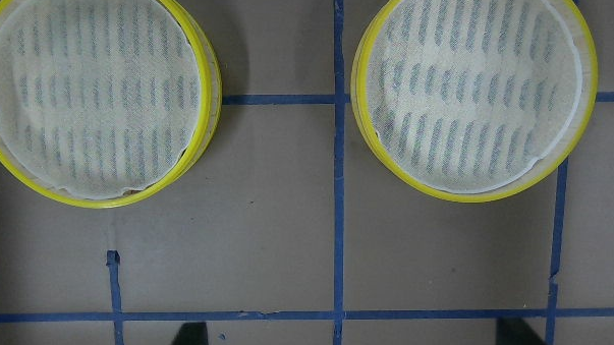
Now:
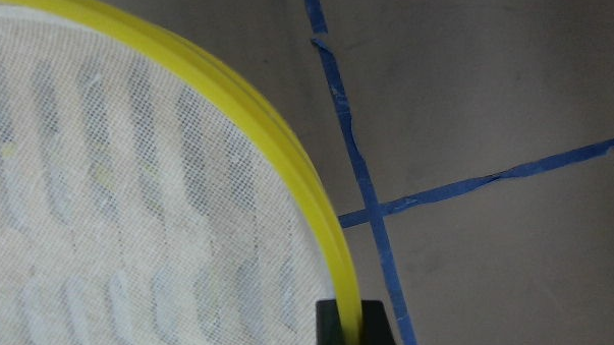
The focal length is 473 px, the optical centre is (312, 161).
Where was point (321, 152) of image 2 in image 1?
[316, 45]
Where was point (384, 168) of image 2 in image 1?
[355, 69]
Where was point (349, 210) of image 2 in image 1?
[324, 91]
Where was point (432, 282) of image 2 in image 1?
[366, 158]
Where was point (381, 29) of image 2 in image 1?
out of view
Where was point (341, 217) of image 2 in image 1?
[317, 95]
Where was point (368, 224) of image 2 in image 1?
[334, 105]
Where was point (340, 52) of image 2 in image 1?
out of view
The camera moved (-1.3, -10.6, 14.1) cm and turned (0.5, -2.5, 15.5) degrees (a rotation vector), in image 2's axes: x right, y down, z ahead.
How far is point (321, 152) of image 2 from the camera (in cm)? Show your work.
In image 1: (316, 45)
Lens distortion: small
Corrected for the turn = (316, 45) rotated by (-0.5, 2.5, -15.5) degrees = (306, 50)
Shift in y = 50 - 152 = -102 px
Pixels from centre = 50 - 161 = -111 px
Depth = (focal length · move down - pixels from centre · move ahead) / shift = (473 · (-10.6) - (-111) · 14.1) / (-102) = (-5013.8 - (-1565.1)) / (-102) = -3448.7 / (-102) = 33.8 cm
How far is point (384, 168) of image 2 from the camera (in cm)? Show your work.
In image 1: (355, 69)
Lens distortion: small
Corrected for the turn = (355, 69) rotated by (-0.5, 2.5, -15.5) degrees = (350, 62)
Shift in y = 62 - 168 = -106 px
Pixels from centre = 62 - 161 = -99 px
Depth = (focal length · move down - pixels from centre · move ahead) / shift = (473 · (-10.6) - (-99) · 14.1) / (-106) = (-5013.8 - (-1395.9)) / (-106) = -3617.9 / (-106) = 34.1 cm
